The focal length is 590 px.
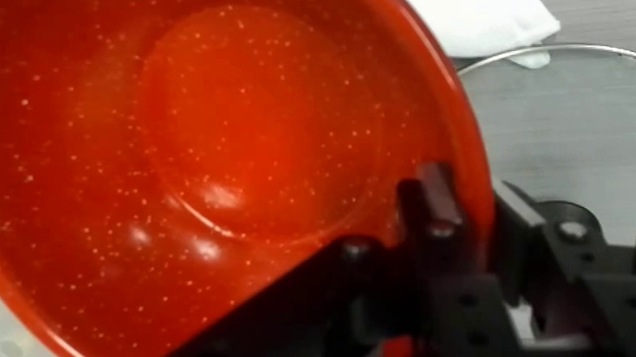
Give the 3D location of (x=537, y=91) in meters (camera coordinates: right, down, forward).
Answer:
(0.131, -0.052, 0.346)

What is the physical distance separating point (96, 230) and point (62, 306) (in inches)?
1.06

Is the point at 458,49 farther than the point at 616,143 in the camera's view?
No

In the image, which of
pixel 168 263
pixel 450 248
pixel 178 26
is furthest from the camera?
pixel 168 263

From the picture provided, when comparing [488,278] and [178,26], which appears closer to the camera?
[488,278]

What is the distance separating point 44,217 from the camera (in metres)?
0.204

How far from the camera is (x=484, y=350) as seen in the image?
8.7 centimetres

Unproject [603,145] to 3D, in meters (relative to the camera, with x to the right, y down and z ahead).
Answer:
(0.177, -0.020, 0.358)

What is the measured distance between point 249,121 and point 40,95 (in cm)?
6.7

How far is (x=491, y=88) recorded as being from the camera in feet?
1.145

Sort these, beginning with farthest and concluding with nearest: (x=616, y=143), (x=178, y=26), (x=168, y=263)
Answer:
1. (x=616, y=143)
2. (x=168, y=263)
3. (x=178, y=26)

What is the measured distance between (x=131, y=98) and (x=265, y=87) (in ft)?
0.162

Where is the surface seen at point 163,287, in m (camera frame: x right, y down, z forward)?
(-0.055, 0.039, 0.217)

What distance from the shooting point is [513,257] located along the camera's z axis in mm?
133

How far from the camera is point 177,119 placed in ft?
0.707

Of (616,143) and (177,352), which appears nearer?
(177,352)

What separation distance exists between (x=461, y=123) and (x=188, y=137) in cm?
11.1

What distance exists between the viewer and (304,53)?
192mm

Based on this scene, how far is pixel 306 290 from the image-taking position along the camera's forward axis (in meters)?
0.108

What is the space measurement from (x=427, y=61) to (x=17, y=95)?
0.130m

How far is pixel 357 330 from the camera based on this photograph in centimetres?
12.3

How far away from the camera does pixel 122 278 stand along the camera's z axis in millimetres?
214

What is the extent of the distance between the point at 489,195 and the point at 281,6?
0.089 metres
